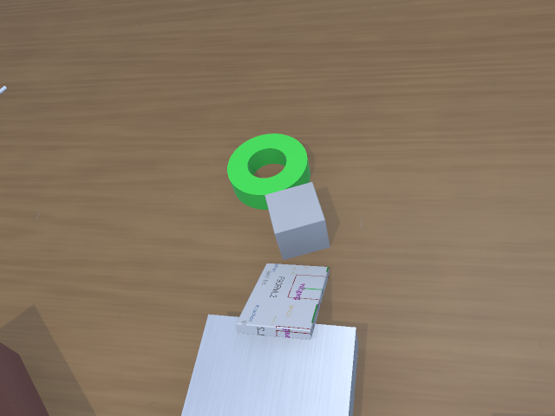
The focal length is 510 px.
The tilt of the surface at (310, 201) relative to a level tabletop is 0 degrees.
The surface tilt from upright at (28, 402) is 0 degrees.
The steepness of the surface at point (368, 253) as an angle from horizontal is 0 degrees.
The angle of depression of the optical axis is 52 degrees.
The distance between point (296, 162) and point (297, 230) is 7.6 cm.
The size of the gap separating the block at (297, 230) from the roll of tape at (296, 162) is 1.3 cm.
